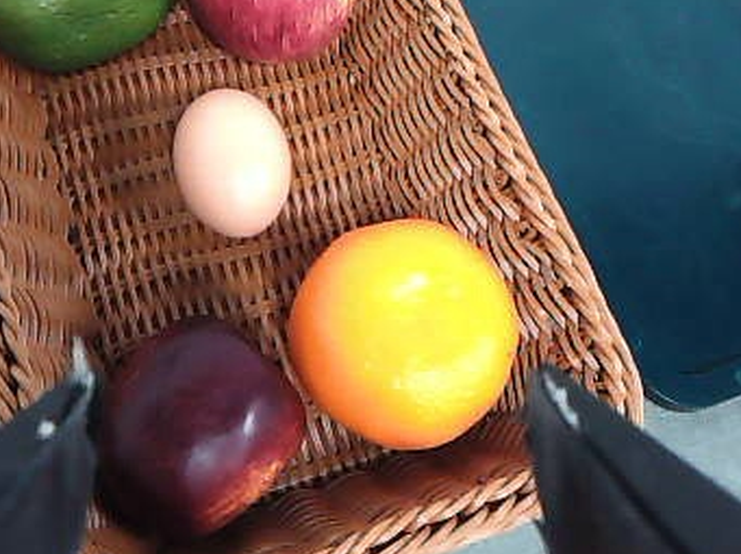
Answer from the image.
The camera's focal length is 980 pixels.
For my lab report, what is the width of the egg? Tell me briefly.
Just about 4.3 cm.
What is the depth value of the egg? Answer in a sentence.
The camera is 35.9 cm from the egg.
